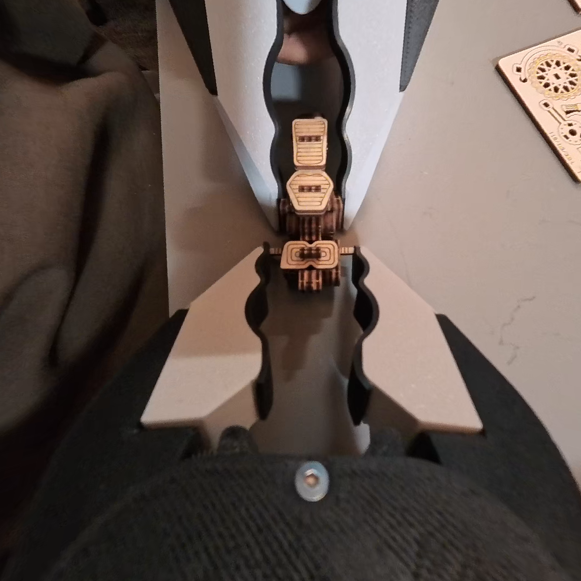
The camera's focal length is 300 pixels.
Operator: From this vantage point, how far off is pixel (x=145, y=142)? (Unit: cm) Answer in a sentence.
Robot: The estimated depth of pixel (x=145, y=142) from the camera is 18.8 centimeters.
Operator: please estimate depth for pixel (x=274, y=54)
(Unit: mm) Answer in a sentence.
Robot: The distance from the camera to pixel (x=274, y=54) is 111 millimeters.
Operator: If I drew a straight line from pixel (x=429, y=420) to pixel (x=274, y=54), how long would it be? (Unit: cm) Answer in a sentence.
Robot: The distance from pixel (x=429, y=420) to pixel (x=274, y=54) is 13.3 centimeters.
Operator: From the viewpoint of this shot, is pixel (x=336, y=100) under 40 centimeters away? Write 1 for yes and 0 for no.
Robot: 1
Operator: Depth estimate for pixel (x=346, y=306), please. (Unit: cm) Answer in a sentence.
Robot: Measured from the camera, pixel (x=346, y=306) is 14.9 centimeters away.
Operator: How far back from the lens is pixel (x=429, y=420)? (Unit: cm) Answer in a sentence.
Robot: Pixel (x=429, y=420) has a depth from the camera of 6.2 centimeters.
